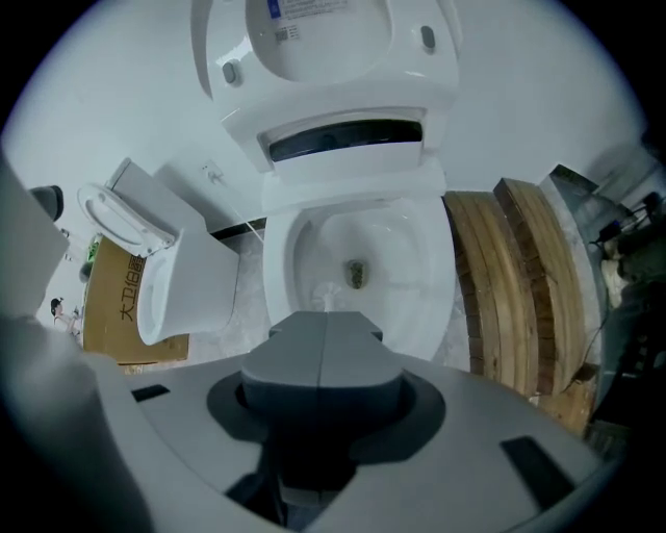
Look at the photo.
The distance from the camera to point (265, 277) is 12.1 inches.
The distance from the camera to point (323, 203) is 12.6 inches.
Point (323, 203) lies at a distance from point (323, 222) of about 4.5 inches.
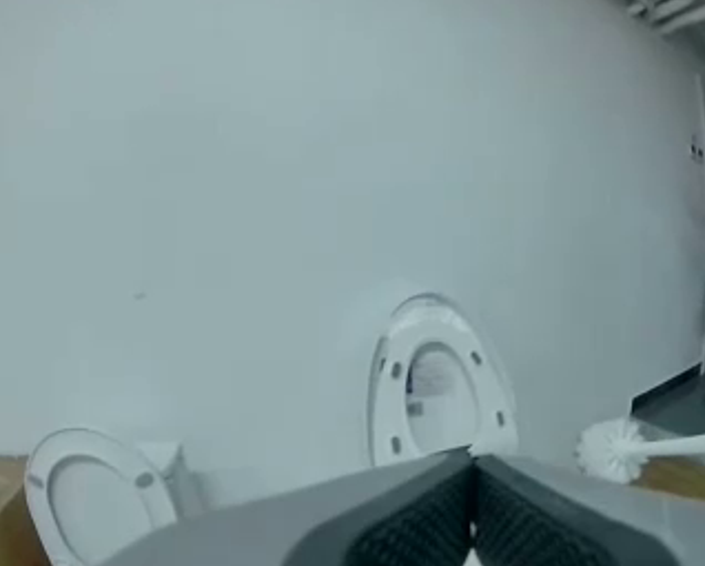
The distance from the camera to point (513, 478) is 3.1 inches.
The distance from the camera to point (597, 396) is 44.8 inches.
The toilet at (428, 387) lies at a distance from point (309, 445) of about 14.7 inches.
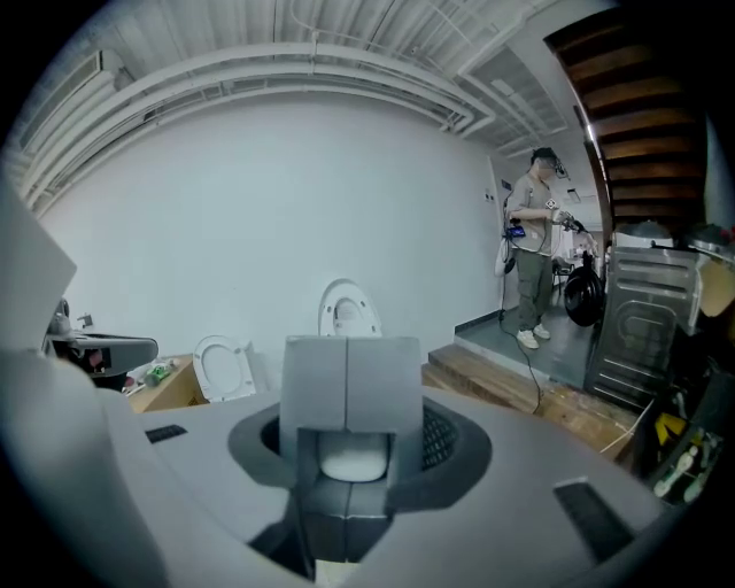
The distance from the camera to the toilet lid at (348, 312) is 46.3 inches.
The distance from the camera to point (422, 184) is 54.1 inches.
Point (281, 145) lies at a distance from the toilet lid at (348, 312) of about 52.3 inches.
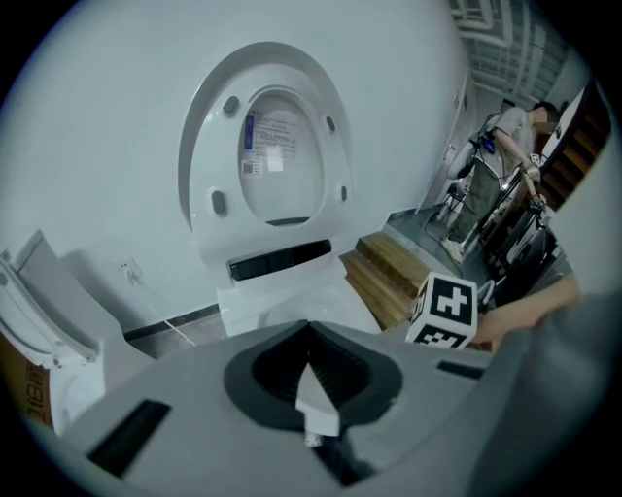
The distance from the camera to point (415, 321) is 5.4 inches.
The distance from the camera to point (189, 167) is 7.1 inches.
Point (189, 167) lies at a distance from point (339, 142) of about 13.3 inches.
